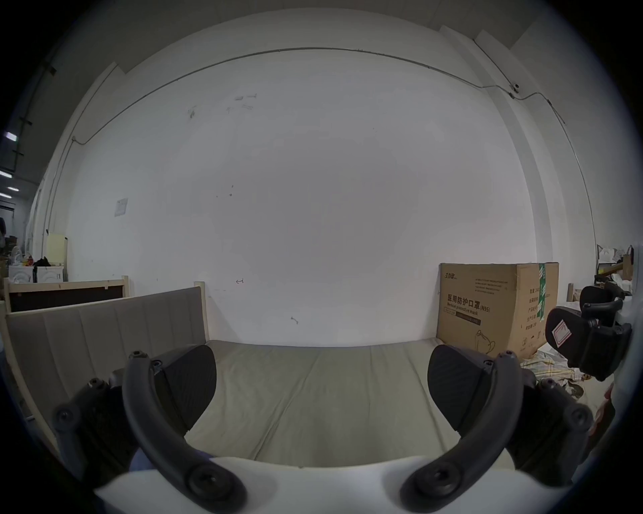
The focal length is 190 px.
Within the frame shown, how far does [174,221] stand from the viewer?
106.7 centimetres

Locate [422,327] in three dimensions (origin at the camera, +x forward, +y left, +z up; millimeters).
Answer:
(1080, -655, -452)

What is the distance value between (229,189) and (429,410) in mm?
1500

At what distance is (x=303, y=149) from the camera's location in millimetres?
1106

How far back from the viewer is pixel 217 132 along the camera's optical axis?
43.12 inches

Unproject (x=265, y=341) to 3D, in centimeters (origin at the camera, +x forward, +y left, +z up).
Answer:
(106.0, 34.6, -51.4)

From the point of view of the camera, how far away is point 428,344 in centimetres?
96.0

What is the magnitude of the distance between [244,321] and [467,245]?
1.576m

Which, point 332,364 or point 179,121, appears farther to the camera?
point 179,121

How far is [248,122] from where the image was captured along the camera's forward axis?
3.621ft

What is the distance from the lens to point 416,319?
1082mm

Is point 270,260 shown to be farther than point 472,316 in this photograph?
Yes

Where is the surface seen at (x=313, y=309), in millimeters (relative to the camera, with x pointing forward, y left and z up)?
(1078, 45, -297)

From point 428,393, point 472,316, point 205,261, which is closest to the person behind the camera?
point 428,393

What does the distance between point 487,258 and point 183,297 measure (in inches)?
79.76

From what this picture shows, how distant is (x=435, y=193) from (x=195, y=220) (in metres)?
1.630

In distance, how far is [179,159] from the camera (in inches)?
42.49

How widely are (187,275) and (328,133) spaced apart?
1343 mm

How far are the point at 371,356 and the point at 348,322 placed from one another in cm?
24.6

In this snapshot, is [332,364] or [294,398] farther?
[332,364]

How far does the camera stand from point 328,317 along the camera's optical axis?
1.077 meters

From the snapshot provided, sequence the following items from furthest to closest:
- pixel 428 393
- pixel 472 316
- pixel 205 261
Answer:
pixel 205 261 → pixel 472 316 → pixel 428 393

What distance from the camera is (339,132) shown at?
1.112 metres
